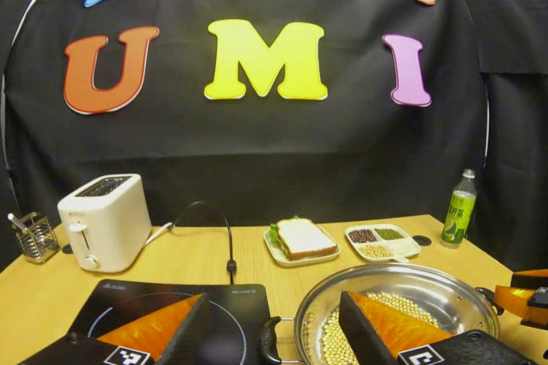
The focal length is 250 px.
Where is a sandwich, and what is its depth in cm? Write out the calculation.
Location: (304, 240)
Edge pixels: (278, 241), (326, 234)
Apparent span = √((326 - 278)² + (241 - 234)²) = 49 px
True span ≈ 9.9 cm
Depth = focal length · true span / apparent span = 250 · 9.9 / 49 = 50.5 cm
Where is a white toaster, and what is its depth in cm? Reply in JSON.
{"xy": [103, 211], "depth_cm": 34.7}
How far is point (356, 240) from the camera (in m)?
0.506
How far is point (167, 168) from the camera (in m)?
0.609
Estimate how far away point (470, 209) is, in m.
0.429
